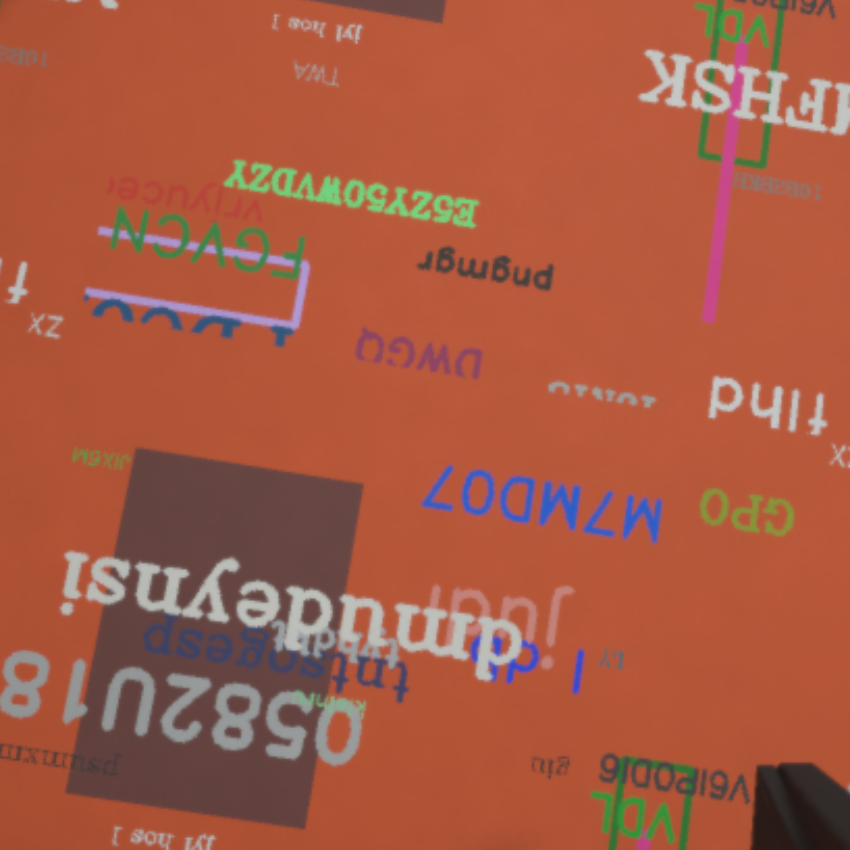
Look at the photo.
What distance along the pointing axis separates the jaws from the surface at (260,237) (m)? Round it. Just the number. 0.10
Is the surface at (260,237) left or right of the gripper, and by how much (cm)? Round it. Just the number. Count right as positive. -3
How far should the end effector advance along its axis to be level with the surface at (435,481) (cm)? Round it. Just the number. 8
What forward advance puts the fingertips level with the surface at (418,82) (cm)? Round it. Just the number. 11
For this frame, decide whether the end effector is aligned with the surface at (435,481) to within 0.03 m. yes
